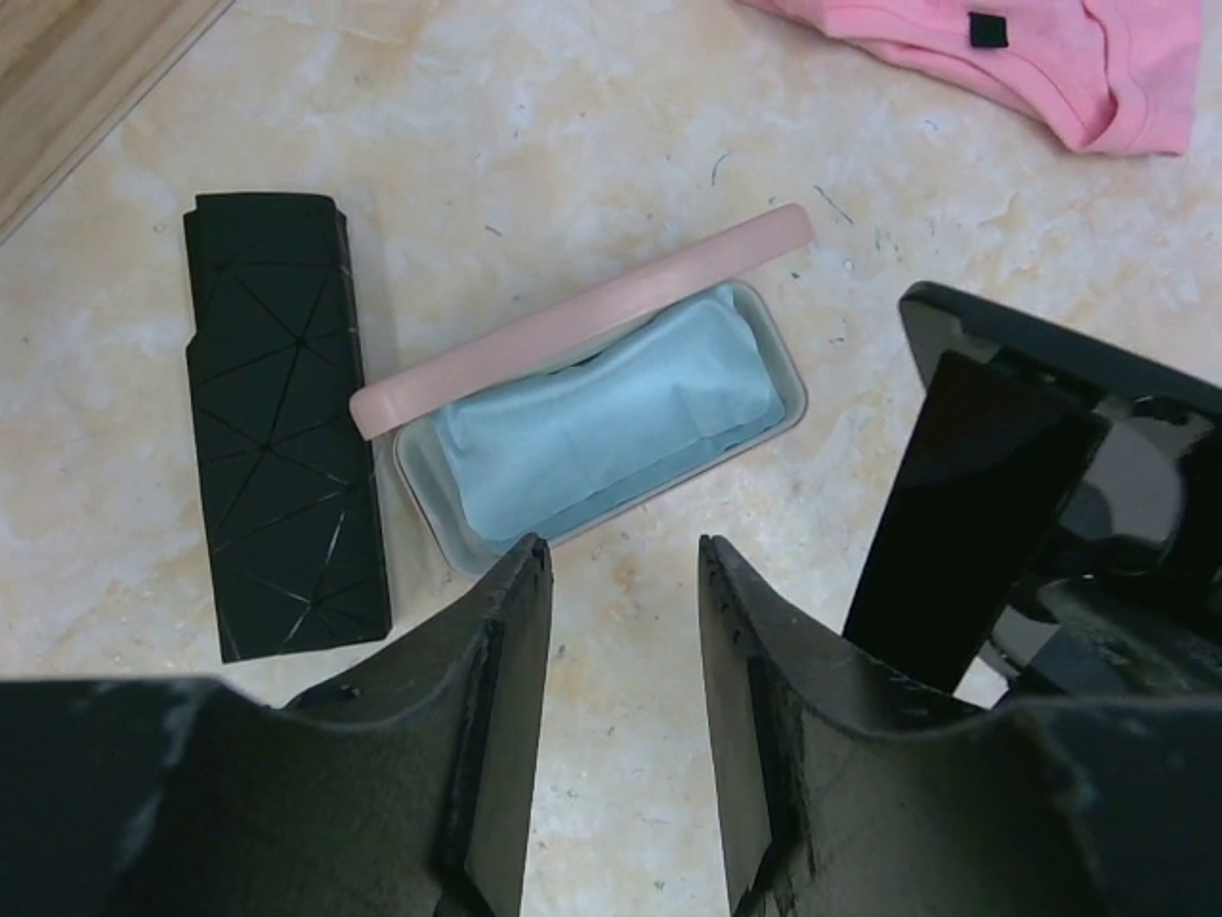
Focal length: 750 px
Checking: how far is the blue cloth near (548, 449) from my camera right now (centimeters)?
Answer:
30.0 centimeters
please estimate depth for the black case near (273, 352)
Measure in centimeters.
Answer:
25.5 centimeters
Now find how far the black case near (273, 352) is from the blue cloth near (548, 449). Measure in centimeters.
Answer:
10.6 centimeters
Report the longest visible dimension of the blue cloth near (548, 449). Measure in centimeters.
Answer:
13.3 centimeters
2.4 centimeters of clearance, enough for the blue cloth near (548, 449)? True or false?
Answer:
False
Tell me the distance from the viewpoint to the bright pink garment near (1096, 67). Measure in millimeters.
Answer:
343 millimeters
